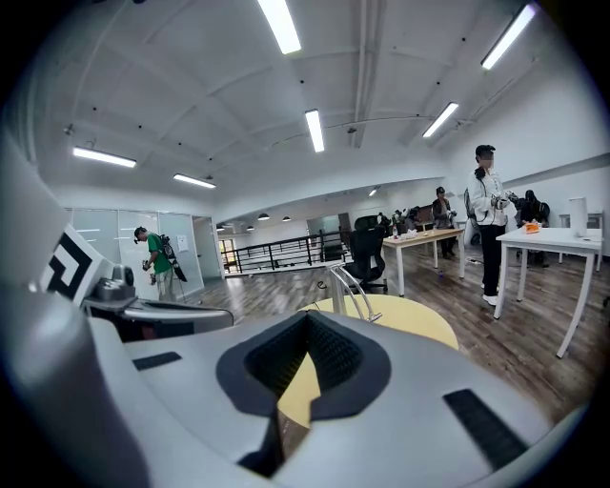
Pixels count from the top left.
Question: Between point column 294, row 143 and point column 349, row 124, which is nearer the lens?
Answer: point column 349, row 124

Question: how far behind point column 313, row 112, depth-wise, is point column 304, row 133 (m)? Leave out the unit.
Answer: 0.76

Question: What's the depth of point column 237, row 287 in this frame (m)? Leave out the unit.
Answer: 3.57

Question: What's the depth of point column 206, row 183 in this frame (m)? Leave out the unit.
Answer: 3.28

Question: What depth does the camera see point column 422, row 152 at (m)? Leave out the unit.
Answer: 3.28

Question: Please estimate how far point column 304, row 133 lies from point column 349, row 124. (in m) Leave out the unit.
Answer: 0.88

